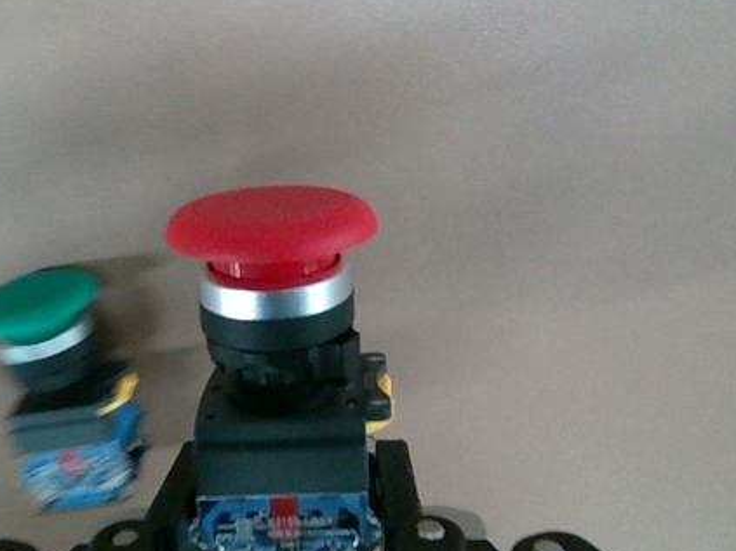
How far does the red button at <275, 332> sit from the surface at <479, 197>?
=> About 0.122 m apart.
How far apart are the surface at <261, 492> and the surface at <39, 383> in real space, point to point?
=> It's about 0.123 m.
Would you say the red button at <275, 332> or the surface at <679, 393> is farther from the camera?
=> That's the surface at <679, 393>.
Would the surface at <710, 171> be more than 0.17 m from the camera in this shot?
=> Yes.
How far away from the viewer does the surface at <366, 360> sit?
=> The depth is 0.154 m.
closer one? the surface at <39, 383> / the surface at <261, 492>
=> Pretty sure it's the surface at <261, 492>.
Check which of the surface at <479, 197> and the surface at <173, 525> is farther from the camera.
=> It would be the surface at <479, 197>.
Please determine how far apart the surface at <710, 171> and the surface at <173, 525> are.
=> They're about 0.201 m apart.
